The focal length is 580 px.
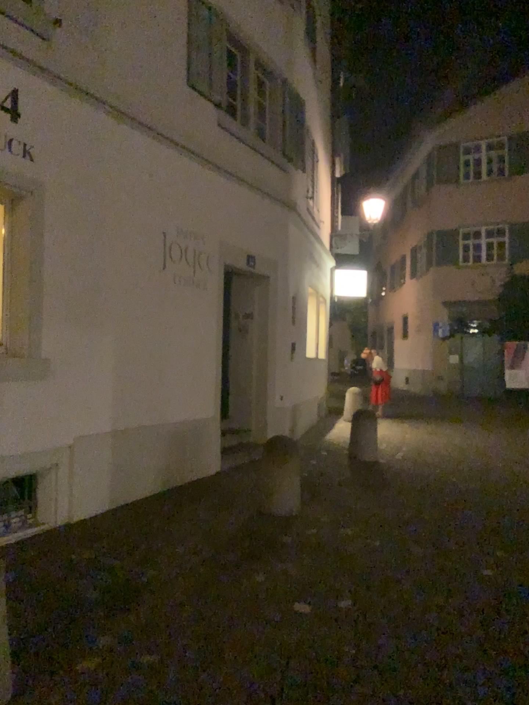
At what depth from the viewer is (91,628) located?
120 inches

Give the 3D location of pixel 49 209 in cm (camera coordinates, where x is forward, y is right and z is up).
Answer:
(455, -167, 106)

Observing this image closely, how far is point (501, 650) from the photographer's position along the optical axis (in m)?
3.04

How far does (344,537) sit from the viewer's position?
461cm

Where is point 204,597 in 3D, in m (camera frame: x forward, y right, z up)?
(3.44, -0.35, -1.49)

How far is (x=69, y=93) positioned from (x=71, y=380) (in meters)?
2.28

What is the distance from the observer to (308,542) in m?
4.44

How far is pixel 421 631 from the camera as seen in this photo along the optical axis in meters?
3.20

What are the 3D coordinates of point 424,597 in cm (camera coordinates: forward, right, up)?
(361, 99, -156)

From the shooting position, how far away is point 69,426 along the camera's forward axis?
4707 mm

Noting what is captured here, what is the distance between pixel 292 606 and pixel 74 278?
3.00 meters

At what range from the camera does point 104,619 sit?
316cm

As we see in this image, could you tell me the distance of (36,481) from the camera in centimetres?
453

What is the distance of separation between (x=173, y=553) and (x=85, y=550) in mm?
630

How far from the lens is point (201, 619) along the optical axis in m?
3.17
